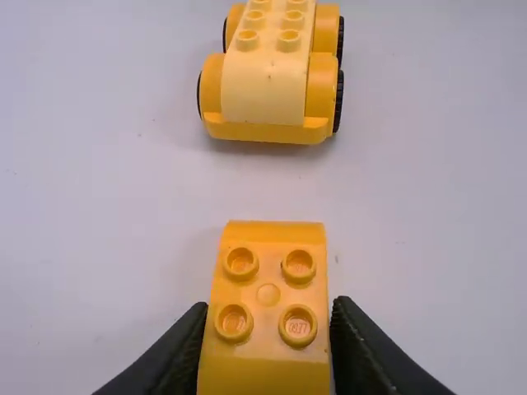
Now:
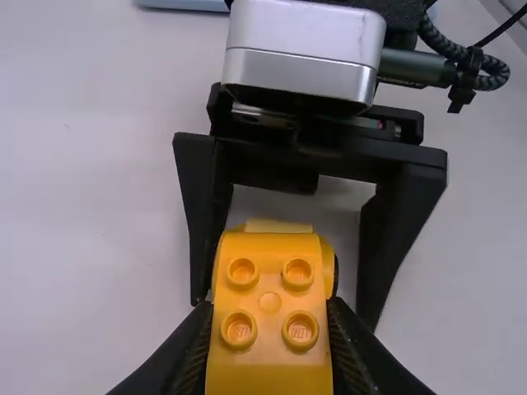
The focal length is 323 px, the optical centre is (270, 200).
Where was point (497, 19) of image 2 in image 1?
out of view
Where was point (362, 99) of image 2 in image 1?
moved
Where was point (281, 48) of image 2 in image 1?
out of view
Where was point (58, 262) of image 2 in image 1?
[93, 64]
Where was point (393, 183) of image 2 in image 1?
moved
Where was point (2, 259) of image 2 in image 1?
[47, 64]
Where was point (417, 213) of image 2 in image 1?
moved
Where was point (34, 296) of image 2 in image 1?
[75, 83]
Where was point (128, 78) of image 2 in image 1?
out of view
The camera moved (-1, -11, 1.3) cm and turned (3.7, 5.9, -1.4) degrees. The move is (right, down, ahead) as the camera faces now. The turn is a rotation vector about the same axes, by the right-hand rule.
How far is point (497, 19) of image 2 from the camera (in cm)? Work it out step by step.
In image 1: out of view, so can't triangulate
Estimated depth ≈ 41.4 cm
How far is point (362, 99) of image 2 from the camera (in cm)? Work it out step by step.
In image 1: it moved, so can't triangulate
Estimated depth ≈ 9.0 cm
